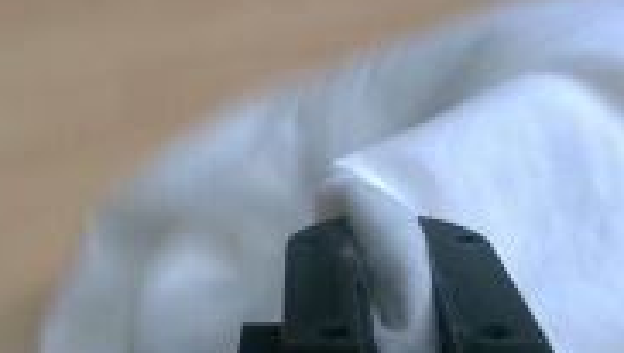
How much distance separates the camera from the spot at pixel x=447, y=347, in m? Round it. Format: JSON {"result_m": 0.08}
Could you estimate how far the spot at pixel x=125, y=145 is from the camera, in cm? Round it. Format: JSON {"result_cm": 31}
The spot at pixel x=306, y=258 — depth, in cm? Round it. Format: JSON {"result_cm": 9}
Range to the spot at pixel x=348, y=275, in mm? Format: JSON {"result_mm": 90}
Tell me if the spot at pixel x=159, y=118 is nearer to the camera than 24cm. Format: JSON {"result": false}
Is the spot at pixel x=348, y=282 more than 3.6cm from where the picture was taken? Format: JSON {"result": true}
